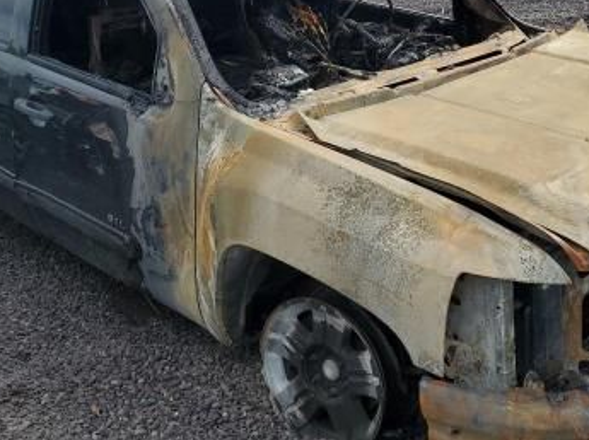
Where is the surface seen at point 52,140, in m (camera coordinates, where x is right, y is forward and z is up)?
(-0.99, 3.64, 0.33)

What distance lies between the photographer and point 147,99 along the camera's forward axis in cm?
324

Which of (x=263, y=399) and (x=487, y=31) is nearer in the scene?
(x=263, y=399)

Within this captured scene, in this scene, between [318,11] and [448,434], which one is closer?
[448,434]

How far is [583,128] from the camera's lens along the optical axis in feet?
9.45

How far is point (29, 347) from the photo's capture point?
12.7 feet

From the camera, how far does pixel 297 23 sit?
4.21 metres

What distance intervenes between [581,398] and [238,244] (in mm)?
1178

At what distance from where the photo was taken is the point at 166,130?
315cm

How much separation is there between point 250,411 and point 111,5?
1886 mm

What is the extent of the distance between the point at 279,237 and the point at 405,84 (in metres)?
0.97

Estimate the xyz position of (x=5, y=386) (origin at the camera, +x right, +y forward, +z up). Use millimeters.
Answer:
(-1140, 3603, -656)

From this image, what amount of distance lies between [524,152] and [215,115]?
3.43ft

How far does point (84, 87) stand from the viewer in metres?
3.46

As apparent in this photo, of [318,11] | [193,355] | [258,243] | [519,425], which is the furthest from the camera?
[318,11]

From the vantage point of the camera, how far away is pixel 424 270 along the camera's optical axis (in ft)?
7.92

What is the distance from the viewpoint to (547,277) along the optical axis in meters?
2.26

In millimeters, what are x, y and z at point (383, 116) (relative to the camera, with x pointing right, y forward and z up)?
(308, 3053, 358)

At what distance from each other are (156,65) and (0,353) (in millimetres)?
1484

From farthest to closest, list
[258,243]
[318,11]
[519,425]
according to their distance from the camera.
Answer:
1. [318,11]
2. [258,243]
3. [519,425]

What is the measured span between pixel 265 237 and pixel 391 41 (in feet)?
5.60

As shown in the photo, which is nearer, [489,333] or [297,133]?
[489,333]

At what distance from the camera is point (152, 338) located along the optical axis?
12.6 feet
